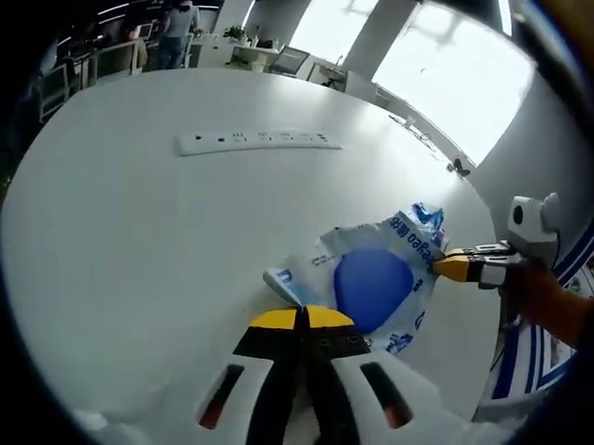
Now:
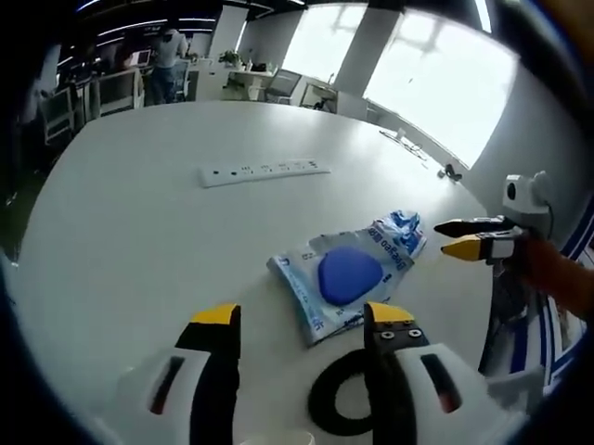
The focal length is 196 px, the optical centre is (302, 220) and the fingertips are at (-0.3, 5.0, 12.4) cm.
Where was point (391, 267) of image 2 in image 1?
[421, 270]
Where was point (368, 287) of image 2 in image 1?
[398, 300]
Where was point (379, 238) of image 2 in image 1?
[404, 231]
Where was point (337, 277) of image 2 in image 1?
[359, 288]
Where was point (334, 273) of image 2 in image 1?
[355, 283]
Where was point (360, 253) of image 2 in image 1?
[384, 254]
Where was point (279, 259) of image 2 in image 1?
[278, 272]
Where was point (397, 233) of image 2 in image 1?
[423, 229]
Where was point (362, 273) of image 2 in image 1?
[389, 281]
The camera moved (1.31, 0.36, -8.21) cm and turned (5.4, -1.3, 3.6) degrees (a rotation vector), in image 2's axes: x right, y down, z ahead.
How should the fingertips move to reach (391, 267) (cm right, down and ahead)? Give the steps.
Same point in image 1: (421, 270)
Lens distortion: too large to triangulate
Depth ~ 28.4 cm
Right of the camera ~ 14.1 cm
Down from the camera ~ 7.4 cm
Offset = (right, down, depth) - fingertips = (14.1, 7.4, 28.4) - (-0.3, 5.0, 12.4) = (14.4, 2.4, 16.0) cm
Would the fingertips close on that exact spot? no
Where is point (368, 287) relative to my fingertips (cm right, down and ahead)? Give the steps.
Same point in image 1: (398, 300)
Lens distortion: too large to triangulate
Depth ~ 24.7 cm
Right of the camera ~ 8.9 cm
Down from the camera ~ 9.2 cm
Offset = (right, down, depth) - fingertips = (8.9, 9.2, 24.7) - (-0.3, 5.0, 12.4) = (9.2, 4.2, 12.3) cm
Would the fingertips close on that exact spot? no
